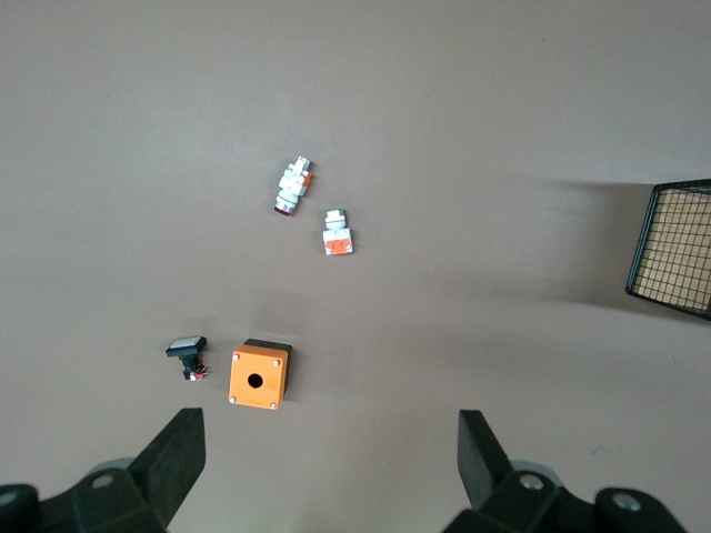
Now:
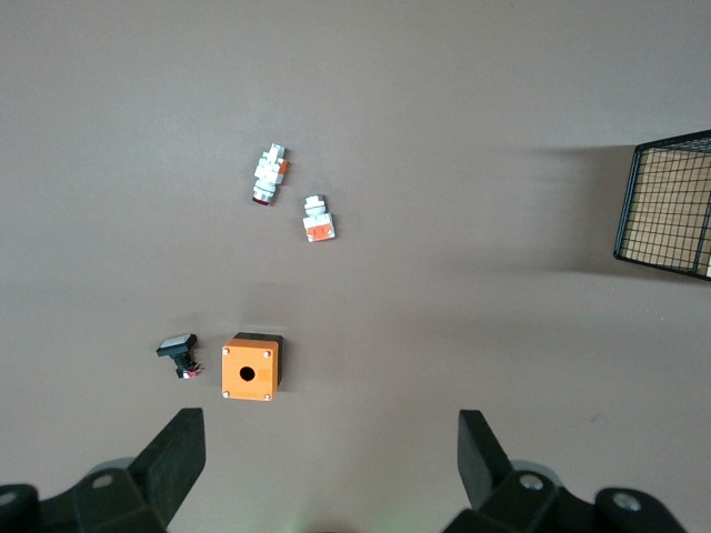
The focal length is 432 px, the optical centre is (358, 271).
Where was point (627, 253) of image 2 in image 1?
[639, 290]
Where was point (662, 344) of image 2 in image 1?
[668, 382]
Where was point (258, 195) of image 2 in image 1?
[280, 206]
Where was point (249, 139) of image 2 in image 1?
[275, 149]
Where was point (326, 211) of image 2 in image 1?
[345, 226]
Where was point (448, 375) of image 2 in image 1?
[453, 397]
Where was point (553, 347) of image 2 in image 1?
[560, 376]
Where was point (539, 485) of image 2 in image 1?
on the gripper
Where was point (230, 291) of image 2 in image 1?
[244, 297]
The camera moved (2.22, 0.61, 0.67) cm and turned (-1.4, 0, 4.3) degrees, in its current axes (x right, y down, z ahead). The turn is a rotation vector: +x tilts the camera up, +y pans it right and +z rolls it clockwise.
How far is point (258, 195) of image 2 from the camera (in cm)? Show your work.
Same point in image 1: (280, 206)
Lens distortion: small
With the camera's turn undone = (280, 206) rotated by (1.4, 0, -4.3) degrees = (275, 201)
Shift in x = 275 - 258 = 17 px
Pixels from centre = 275 - 358 = -83 px
Depth = (focal length * move right - pixels from centre * move ahead) / shift = (432 * 2.22 - (-83) * 0.67) / 17 = (959.04 - (-55.61)) / 17 = 1014.65 / 17 = 59.7 cm
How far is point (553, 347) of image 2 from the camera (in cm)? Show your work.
Same point in image 1: (560, 376)
Lens distortion: small
With the camera's turn undone = (560, 376) rotated by (1.4, 0, -4.3) degrees = (566, 350)
Shift in x = 566 - 553 = 13 px
Pixels from centre = 566 - 358 = 208 px
Depth = (focal length * move right - pixels from centre * move ahead) / shift = (432 * 2.22 - 208 * 0.67) / 13 = (959.04 - 139.36) / 13 = 819.68 / 13 = 63.1 cm
